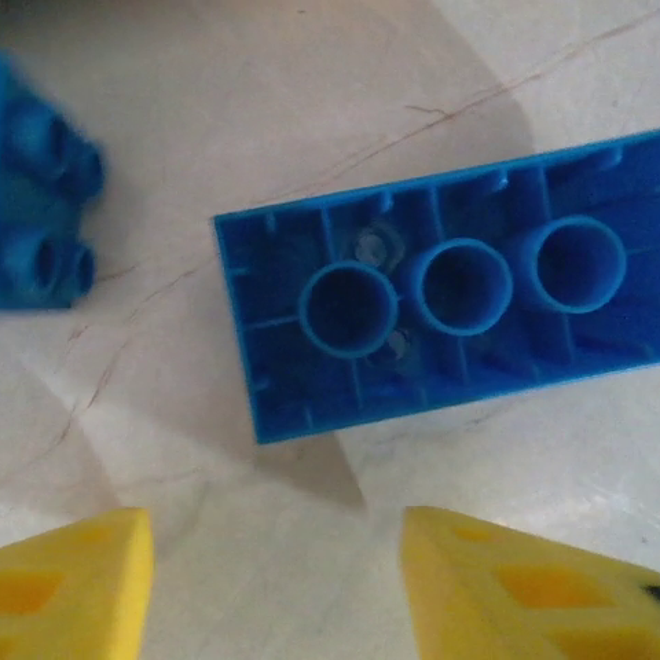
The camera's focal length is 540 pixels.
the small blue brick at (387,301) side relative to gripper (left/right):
Right
